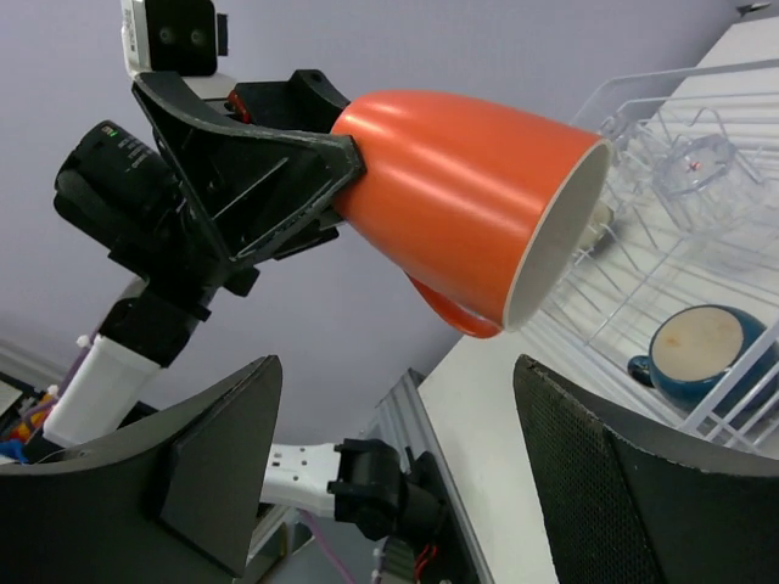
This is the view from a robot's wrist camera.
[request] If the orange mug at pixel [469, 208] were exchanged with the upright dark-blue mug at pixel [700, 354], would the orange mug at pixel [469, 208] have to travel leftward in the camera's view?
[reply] No
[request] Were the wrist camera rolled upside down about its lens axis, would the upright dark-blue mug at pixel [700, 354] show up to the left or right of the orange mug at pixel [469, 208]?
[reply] Left
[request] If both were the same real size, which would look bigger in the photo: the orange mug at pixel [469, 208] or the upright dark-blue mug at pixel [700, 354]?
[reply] The orange mug
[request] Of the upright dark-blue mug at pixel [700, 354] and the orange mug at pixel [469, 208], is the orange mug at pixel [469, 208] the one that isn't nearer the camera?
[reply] No
